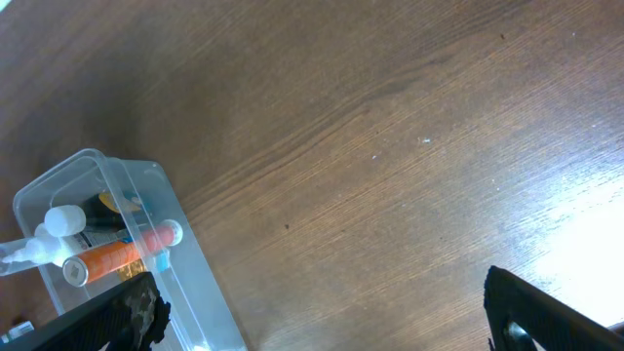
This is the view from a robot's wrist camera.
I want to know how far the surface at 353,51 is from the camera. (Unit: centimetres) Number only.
34.5
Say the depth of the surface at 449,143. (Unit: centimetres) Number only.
32.8
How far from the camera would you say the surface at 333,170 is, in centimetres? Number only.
35.8
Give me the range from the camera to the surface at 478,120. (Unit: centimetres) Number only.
32.1
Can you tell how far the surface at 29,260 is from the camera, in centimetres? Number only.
30.8
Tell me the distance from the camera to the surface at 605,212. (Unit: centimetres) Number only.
30.1
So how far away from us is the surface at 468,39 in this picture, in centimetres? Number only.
31.8
